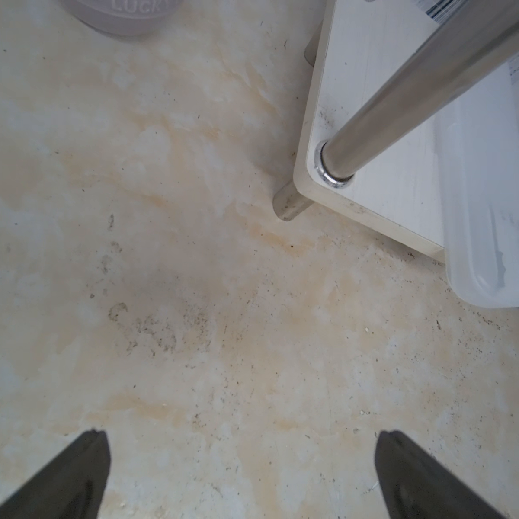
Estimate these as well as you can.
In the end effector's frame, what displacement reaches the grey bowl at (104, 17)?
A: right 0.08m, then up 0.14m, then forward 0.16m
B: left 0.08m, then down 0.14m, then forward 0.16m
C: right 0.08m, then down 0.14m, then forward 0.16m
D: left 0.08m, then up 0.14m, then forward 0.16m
D
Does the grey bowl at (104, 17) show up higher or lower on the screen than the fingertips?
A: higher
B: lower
A
